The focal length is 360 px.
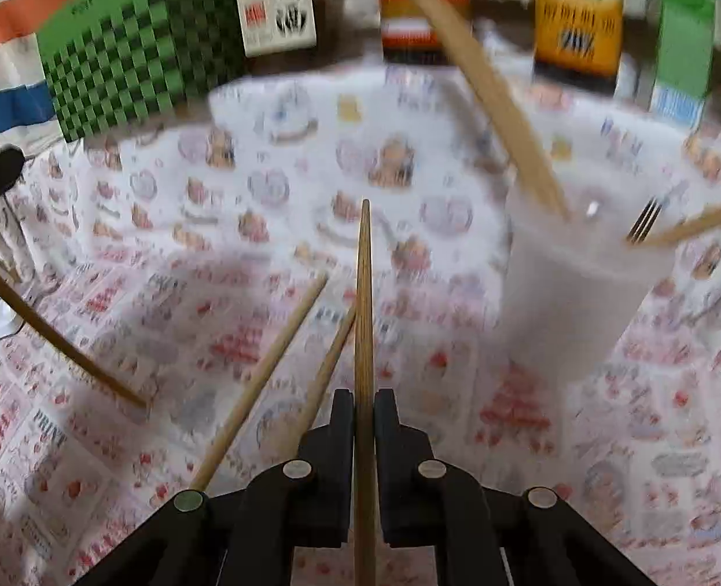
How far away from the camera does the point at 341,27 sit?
0.222 meters

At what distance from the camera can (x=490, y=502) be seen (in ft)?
0.214

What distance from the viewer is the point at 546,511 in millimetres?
57

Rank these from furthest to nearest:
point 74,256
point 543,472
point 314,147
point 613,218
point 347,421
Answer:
1. point 74,256
2. point 314,147
3. point 613,218
4. point 543,472
5. point 347,421

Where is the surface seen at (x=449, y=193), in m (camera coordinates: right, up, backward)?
(0.059, 0.066, -0.225)

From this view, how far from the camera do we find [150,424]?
17.9cm

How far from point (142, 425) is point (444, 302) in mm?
219

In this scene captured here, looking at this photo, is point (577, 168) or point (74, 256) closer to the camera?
point (577, 168)

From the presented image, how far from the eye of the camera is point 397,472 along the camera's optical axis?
7.5 centimetres

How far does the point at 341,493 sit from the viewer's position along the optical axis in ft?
0.231

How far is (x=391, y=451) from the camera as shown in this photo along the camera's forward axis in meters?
0.083

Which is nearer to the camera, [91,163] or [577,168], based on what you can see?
[577,168]

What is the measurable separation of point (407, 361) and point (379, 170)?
12.4cm

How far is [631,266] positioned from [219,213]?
29.4 centimetres

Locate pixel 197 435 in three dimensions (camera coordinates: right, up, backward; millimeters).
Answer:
(-93, -80, -174)

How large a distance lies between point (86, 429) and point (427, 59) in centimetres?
33.2

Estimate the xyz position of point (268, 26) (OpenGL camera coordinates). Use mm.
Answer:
(-65, 189, -194)

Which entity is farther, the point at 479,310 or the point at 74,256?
the point at 74,256

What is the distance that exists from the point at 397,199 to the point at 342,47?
0.137 metres

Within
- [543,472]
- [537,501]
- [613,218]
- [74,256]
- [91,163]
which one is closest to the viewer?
[537,501]

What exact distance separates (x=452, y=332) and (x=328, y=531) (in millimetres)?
177

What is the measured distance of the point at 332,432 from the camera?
9.2cm

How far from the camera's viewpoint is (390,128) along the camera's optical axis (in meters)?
0.204
